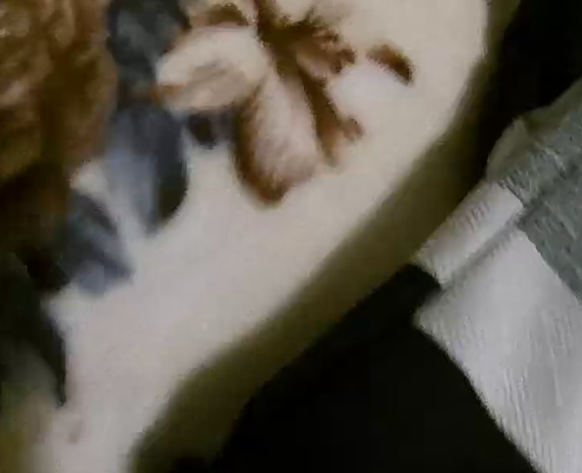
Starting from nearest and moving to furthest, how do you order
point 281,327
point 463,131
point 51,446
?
point 51,446 < point 281,327 < point 463,131

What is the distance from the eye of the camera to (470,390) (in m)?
0.089

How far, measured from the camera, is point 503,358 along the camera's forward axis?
3.63 inches

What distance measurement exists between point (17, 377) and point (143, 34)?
76 mm

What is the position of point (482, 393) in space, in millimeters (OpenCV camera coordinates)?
(38, 31, 89)

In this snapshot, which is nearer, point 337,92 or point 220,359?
point 220,359

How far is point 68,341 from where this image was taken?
8.4 centimetres

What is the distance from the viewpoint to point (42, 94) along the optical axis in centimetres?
9.3

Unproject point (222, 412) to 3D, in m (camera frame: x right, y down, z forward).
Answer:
(-0.014, 0.033, 0.090)

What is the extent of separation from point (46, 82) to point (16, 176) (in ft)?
0.071

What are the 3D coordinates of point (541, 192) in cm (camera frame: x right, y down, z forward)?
(5.8, -1.2, 10.5)

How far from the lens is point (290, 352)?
0.098 metres

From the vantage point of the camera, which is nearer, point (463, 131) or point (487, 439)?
point (487, 439)

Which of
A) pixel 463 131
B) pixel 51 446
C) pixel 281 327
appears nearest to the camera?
pixel 51 446

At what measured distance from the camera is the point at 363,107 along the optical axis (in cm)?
11.7

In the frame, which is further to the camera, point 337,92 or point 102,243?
point 337,92

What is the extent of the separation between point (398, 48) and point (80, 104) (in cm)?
8.1

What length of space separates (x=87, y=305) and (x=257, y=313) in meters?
0.034

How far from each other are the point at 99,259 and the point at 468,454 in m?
0.082

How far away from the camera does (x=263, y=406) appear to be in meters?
0.087

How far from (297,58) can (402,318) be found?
0.219 ft

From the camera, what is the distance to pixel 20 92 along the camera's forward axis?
0.300 feet

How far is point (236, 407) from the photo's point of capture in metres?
0.092
